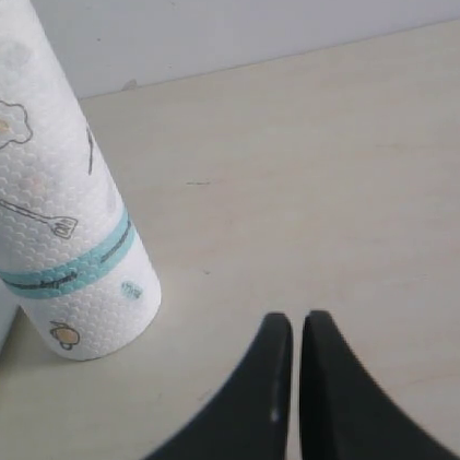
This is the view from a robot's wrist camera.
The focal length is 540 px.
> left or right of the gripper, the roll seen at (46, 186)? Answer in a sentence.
To grasp the roll seen at (46, 186), the jaws have to slide left.
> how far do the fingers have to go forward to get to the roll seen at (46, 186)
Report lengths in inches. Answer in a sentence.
Only counting the approach direction, the roll seen at (46, 186) is forward of the fingertip plane by 6.3 in.
